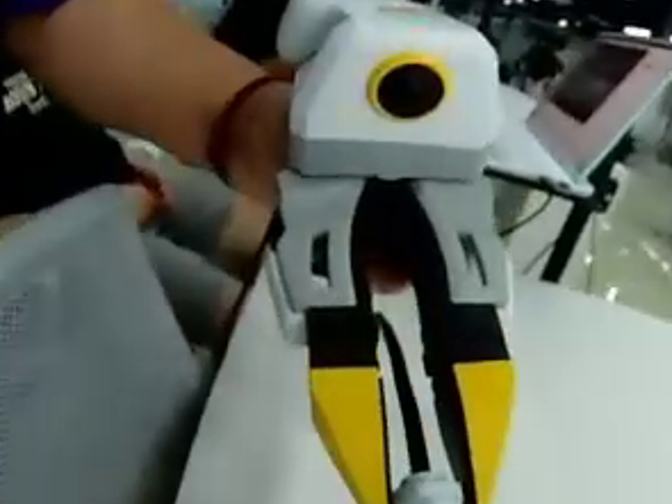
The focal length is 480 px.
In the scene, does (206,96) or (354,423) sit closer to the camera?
(354,423)

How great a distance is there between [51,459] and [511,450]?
33.7 centimetres

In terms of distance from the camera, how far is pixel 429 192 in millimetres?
192

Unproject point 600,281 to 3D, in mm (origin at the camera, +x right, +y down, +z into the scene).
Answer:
(1673, 125, 2772)

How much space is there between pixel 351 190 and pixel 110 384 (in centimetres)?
19.7

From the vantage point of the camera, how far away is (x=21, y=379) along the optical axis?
8.25 inches

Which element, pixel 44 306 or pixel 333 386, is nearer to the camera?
pixel 333 386

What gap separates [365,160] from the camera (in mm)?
183

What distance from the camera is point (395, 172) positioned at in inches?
7.40

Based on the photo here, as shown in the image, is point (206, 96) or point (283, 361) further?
point (283, 361)

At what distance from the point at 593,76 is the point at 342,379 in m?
0.724

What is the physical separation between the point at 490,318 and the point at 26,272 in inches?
9.17

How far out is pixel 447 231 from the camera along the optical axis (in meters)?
0.184

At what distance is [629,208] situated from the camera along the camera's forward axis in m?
4.476

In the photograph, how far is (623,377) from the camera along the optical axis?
47.1 centimetres

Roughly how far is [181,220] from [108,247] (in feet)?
2.662

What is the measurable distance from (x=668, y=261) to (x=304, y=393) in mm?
4317

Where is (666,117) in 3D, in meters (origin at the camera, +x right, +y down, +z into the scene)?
(3.873, -1.967, 4.871)

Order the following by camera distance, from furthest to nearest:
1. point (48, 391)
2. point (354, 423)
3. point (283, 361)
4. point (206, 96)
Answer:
1. point (283, 361)
2. point (206, 96)
3. point (48, 391)
4. point (354, 423)

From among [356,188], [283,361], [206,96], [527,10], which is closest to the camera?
[356,188]

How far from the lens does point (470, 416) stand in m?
0.149

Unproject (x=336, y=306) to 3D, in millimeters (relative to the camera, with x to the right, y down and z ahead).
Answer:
(0, 18, 162)

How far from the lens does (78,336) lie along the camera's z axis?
0.255 m
